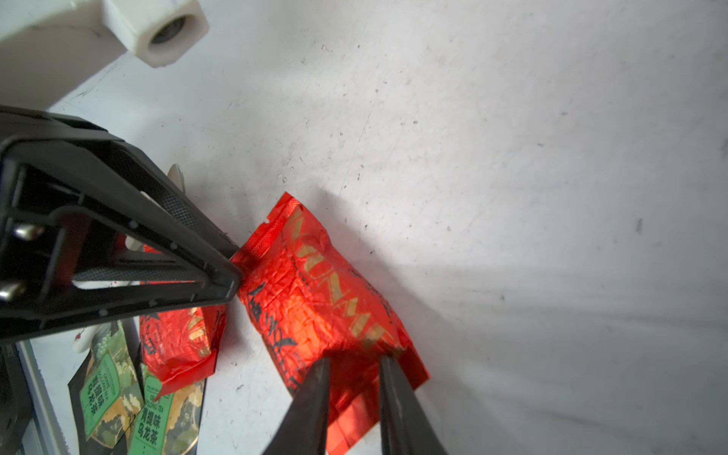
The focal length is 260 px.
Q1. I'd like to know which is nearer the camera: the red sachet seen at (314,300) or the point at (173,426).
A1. The red sachet seen at (314,300), by the look of it.

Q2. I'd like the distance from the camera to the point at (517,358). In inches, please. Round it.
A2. 4 in or so.

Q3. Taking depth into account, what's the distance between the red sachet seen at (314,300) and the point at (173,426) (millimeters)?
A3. roughly 140 mm

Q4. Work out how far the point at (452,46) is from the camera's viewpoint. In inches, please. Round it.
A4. The point at (452,46) sits about 5 in away.

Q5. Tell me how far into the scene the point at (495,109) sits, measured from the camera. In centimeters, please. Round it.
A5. It's 11 cm away.

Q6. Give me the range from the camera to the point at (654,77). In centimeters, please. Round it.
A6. Roughly 9 cm from the viewpoint.

